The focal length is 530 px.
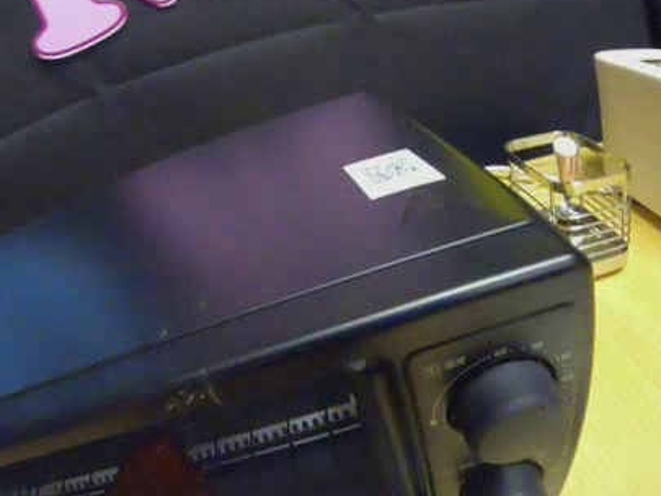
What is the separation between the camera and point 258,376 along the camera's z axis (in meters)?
0.140

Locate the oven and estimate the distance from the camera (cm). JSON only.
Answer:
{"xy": [235, 255], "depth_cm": 18.9}

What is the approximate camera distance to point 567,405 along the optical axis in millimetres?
172

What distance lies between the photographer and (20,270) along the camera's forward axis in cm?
24.9

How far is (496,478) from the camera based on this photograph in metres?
0.176

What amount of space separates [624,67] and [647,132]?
7.0 centimetres

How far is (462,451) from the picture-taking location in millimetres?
176

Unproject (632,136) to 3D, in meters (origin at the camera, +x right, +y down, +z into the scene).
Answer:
(0.284, -0.139, 0.440)

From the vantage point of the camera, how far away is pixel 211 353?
5.68 inches

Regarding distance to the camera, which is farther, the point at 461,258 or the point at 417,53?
the point at 417,53

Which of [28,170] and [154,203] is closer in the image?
[154,203]

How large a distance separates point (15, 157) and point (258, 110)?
0.300 metres

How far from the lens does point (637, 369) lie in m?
0.312

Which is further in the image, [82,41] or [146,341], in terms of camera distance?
[82,41]

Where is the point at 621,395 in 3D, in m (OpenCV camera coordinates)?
(0.191, 0.094, 0.297)

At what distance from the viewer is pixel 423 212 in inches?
7.24

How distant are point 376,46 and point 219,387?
59.6cm

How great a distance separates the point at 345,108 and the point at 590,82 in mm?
585
